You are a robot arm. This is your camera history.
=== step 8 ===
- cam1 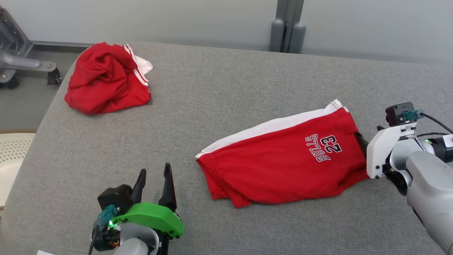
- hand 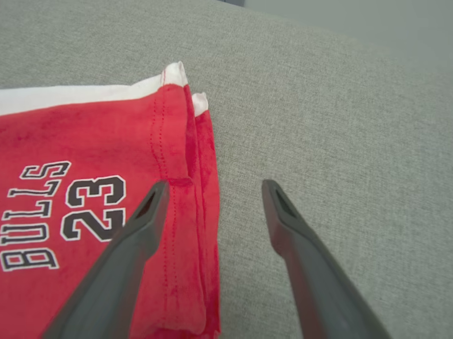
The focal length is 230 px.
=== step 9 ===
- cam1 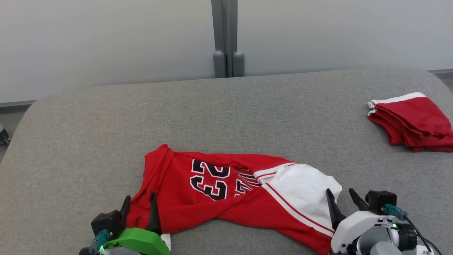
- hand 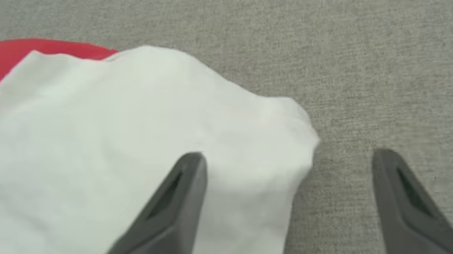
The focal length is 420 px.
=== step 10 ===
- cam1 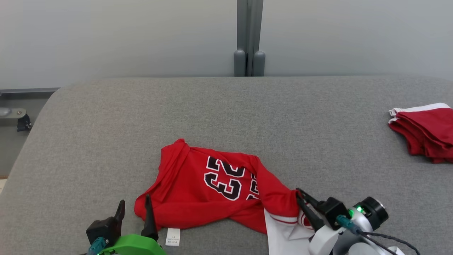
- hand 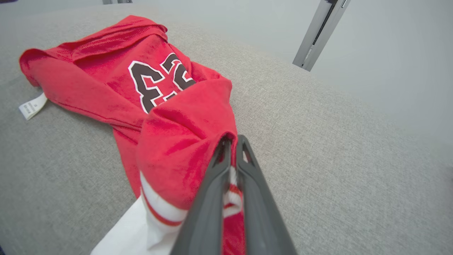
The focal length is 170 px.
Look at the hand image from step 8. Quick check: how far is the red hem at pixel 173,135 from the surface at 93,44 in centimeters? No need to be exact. 13 centimeters
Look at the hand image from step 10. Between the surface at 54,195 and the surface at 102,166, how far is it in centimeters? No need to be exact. 4 centimeters
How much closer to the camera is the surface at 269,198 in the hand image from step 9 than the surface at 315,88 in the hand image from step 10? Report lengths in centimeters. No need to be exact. 19 centimeters
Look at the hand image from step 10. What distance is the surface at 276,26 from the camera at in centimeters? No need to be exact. 65 centimeters
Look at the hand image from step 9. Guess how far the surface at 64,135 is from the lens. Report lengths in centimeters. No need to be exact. 14 centimeters
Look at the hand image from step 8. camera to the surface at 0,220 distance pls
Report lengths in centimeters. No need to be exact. 11 centimeters
